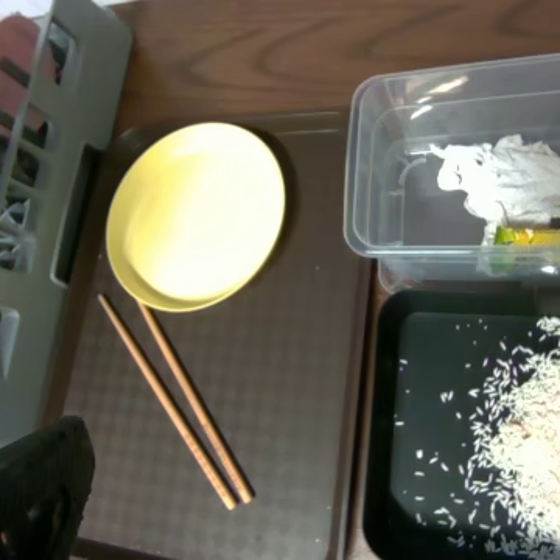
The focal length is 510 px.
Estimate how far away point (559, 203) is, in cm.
37.0
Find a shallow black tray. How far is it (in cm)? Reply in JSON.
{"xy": [420, 339], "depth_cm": 39.5}
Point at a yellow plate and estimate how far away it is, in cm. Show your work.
Pixel: (195, 217)
Opposite edges: (124, 288), (266, 146)
Apparent size = √((266 − 124)² + (288 − 146)²) = 201 px
Physical size ≈ 18.7 cm
Distance from the camera = focal length × physical size / apparent size = 510 × 18.7 / 201 = 47.4 cm
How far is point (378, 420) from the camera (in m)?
0.383
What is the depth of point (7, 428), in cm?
43.5
